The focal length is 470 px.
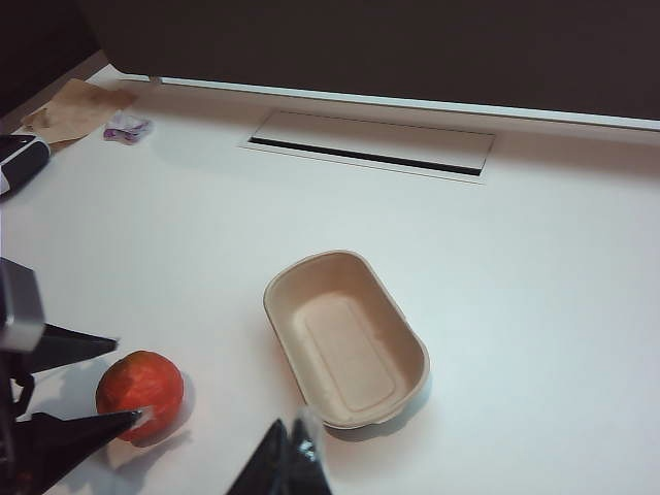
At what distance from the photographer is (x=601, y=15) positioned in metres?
0.52

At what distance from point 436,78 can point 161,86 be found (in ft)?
1.91

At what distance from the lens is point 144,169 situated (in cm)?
75.8

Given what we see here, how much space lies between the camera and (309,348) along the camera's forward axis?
0.48m

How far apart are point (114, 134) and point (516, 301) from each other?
0.73 m

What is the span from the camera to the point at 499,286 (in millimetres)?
495

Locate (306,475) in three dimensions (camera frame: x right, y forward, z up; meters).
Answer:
(-0.005, 0.080, -0.039)

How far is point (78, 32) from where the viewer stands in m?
1.95

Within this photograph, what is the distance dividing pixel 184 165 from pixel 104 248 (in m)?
0.18

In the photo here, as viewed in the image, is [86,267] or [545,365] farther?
[86,267]

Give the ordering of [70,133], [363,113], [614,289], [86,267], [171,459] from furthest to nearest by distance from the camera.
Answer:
[70,133], [363,113], [86,267], [614,289], [171,459]

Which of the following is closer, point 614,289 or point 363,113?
point 614,289

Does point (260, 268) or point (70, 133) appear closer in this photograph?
point (260, 268)

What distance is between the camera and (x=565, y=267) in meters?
0.50

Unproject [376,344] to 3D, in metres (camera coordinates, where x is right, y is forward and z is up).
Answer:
(0.041, 0.469, -0.099)

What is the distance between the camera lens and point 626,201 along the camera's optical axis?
0.55 m

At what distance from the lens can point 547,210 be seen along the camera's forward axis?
556 millimetres

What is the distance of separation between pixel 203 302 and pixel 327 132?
1.138 feet

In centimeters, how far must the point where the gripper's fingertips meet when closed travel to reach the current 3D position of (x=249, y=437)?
36.5

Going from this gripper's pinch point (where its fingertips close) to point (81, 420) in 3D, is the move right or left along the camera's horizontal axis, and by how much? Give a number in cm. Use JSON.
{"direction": "left", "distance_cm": 17.3}

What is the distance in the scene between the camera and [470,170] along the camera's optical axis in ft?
2.06

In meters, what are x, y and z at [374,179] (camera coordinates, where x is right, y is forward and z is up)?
(0.054, 0.647, 0.091)

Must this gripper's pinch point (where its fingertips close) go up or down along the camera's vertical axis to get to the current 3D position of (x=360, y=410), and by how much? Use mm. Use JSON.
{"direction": "down", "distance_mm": 112}

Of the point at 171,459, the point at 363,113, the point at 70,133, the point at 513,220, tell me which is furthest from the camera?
the point at 70,133

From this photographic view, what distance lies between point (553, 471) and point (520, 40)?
0.48 meters

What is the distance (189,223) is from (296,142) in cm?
21.4

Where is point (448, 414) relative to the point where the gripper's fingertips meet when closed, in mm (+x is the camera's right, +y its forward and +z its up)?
(107, 316, -110)
